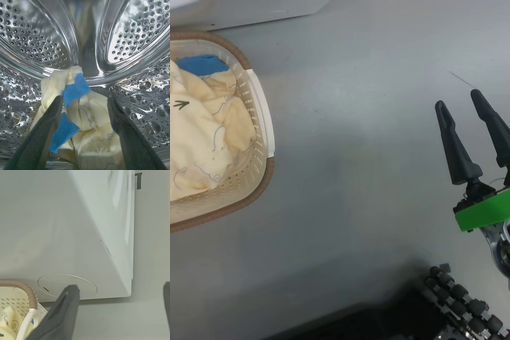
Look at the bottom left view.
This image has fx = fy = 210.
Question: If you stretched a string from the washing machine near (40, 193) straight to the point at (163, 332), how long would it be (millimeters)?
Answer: about 306 millimeters

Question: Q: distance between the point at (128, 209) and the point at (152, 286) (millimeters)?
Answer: about 179 millimeters

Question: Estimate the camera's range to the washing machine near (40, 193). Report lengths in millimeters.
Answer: about 221 millimeters

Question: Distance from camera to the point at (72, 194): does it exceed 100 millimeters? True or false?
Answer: true

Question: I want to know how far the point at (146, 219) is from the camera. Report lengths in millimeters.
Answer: about 537 millimeters

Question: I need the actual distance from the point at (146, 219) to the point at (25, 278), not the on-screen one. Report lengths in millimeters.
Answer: about 328 millimeters

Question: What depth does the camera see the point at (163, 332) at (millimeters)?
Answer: about 360 millimeters

